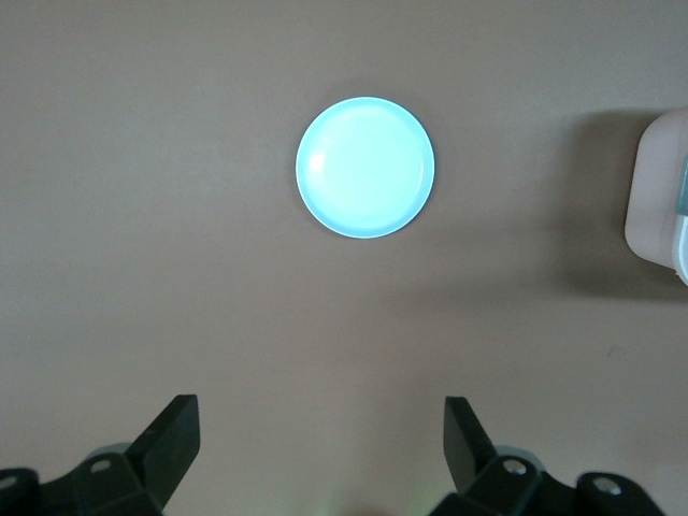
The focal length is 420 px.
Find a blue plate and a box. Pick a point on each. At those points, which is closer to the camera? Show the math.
Blue plate: at (366, 168), depth ≈ 57.4 cm
Box: at (655, 205), depth ≈ 49.0 cm
Comparison: 49.0 < 57.4
Closer: box
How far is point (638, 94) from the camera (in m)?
0.545
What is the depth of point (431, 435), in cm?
64.4
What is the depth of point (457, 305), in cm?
60.6
